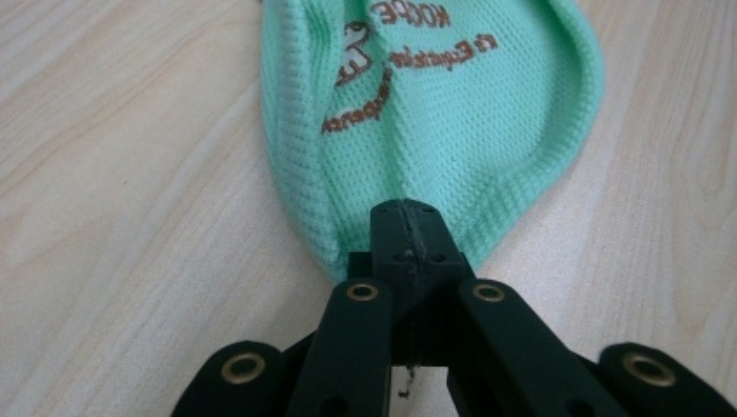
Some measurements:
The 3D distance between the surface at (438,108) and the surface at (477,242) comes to 4.2 centimeters.
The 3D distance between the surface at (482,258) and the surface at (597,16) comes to 13.2 centimeters.
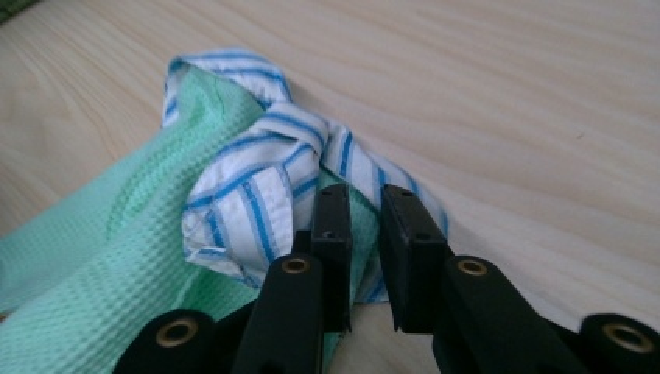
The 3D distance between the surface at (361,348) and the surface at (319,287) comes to 6.4 centimeters.
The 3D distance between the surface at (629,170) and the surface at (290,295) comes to 14.2 centimeters.
